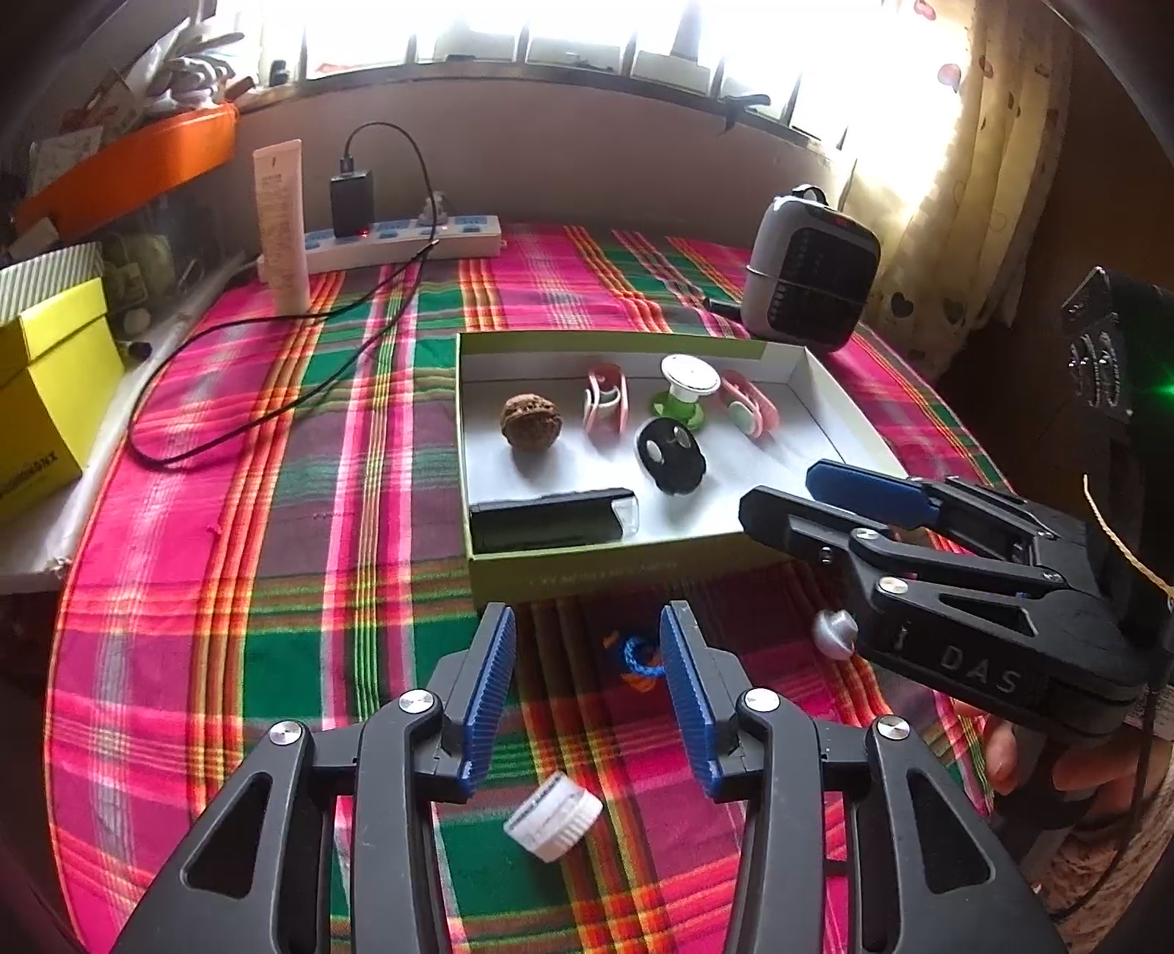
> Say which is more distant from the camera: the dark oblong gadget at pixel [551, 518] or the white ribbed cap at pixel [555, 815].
The dark oblong gadget
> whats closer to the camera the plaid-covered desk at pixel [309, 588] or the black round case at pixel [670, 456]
The plaid-covered desk
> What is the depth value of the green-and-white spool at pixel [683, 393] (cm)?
24 centimetres
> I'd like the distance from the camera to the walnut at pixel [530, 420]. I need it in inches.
8 inches
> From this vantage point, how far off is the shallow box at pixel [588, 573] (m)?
0.17 metres
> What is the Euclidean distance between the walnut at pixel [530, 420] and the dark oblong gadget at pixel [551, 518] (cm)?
6 centimetres
